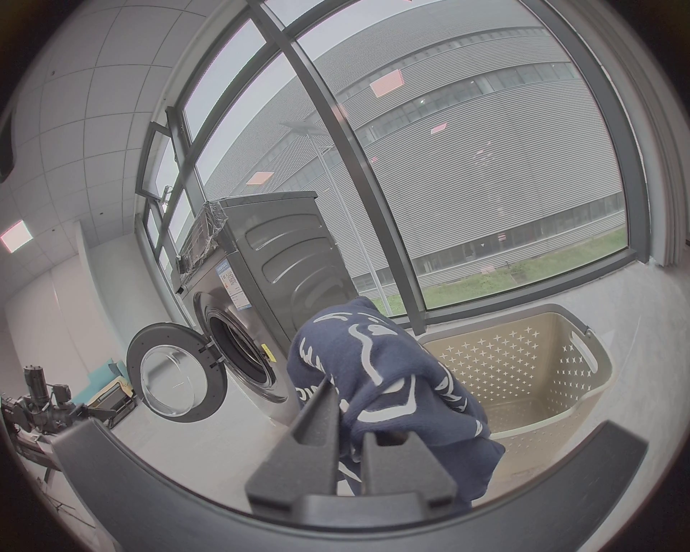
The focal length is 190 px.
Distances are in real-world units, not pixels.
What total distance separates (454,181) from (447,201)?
0.341 ft

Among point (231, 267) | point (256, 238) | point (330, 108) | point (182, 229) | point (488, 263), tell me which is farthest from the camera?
point (182, 229)

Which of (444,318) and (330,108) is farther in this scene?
(444,318)

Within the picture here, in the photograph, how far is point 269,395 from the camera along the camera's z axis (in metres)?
0.579

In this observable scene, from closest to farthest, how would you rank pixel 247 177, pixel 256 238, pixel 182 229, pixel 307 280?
pixel 256 238 < pixel 307 280 < pixel 247 177 < pixel 182 229

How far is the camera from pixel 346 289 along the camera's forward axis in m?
0.645

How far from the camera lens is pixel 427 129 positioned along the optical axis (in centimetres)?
71.0

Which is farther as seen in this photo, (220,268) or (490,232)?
(490,232)

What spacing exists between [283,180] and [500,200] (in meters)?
1.229

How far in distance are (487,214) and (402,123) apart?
2.004 ft

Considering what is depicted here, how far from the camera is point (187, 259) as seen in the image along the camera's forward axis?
1.385 feet

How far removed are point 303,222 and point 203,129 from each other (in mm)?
1736

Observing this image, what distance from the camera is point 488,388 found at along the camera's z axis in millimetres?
410

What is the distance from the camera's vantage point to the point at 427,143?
73.8 centimetres

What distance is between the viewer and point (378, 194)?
84.9 centimetres

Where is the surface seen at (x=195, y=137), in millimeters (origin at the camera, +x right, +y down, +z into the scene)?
(-1437, -1319, 1214)

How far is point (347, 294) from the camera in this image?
0.641 meters

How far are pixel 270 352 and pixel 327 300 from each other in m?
0.217

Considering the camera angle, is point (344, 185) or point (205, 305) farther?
point (344, 185)

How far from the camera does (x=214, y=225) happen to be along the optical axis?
318 mm

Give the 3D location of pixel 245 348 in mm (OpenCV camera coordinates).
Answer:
(-414, 306, 690)

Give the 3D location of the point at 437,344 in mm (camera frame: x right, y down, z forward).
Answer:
(226, 171, 416)

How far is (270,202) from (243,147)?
3.792ft
